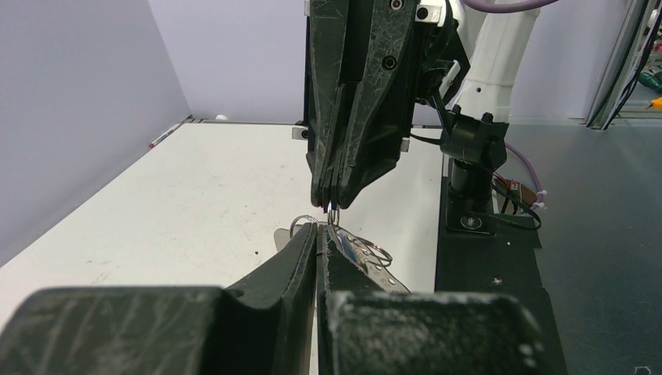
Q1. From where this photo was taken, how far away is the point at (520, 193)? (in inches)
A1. 21.8

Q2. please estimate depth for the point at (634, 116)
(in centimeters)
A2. 70.8

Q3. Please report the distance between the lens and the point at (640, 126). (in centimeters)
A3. 67.7

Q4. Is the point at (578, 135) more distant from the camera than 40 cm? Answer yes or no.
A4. yes

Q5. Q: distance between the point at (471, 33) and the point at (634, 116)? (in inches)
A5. 24.9

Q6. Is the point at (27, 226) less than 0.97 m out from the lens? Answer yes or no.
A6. yes

